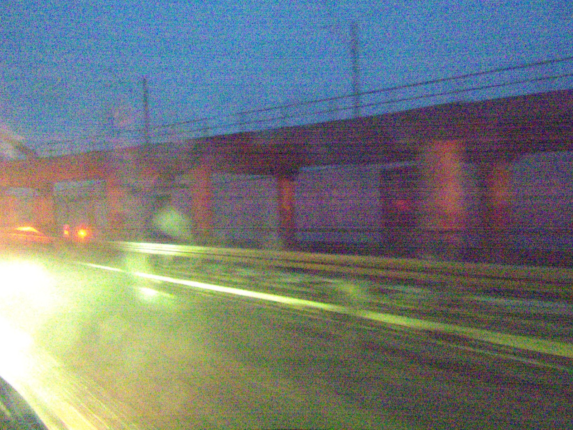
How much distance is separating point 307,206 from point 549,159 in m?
18.8

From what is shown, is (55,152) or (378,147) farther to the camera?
(55,152)

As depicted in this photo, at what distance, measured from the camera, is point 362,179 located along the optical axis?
2958 cm

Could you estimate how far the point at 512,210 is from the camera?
16234 millimetres

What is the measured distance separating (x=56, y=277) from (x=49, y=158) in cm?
2095

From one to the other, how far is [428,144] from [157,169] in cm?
1827

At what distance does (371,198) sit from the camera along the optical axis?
2913 cm

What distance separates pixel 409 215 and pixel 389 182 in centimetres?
551

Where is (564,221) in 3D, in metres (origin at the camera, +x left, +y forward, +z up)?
(-16.18, 20.67, -0.37)

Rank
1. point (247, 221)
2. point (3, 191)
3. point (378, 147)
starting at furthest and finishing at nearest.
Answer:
1. point (247, 221)
2. point (3, 191)
3. point (378, 147)

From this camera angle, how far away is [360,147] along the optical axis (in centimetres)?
1633

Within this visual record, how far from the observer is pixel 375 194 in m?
28.9

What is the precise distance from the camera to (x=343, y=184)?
3092 centimetres

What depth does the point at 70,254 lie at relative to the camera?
600 inches

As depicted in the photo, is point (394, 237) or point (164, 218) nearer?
point (394, 237)

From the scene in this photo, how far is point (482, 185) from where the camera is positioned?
16.7 m

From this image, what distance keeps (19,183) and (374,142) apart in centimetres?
3231

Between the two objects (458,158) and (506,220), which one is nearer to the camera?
(458,158)

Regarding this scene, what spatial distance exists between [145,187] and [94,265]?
1845 inches

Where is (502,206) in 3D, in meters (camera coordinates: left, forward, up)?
(-9.91, 16.26, 0.39)

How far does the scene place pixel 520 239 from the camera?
22178 mm

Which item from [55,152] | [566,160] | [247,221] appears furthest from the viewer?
[247,221]

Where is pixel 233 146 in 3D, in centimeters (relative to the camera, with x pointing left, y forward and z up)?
(270, 1815, 339)
